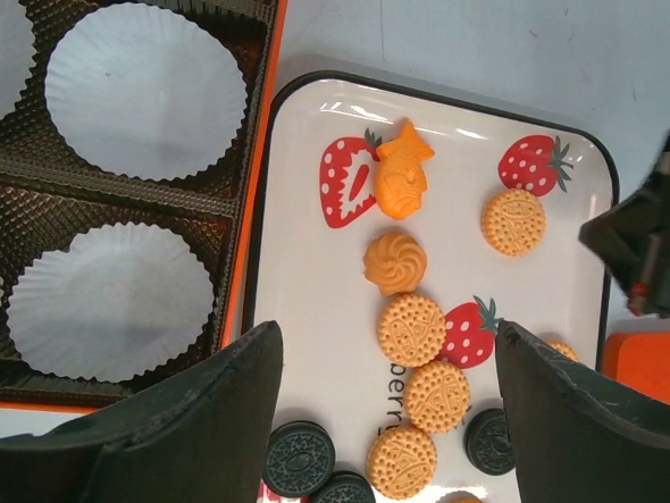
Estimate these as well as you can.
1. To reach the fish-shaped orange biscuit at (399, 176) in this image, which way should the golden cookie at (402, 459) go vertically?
up
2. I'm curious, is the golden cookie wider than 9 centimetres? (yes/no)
no
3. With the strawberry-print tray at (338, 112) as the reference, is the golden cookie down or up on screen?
down
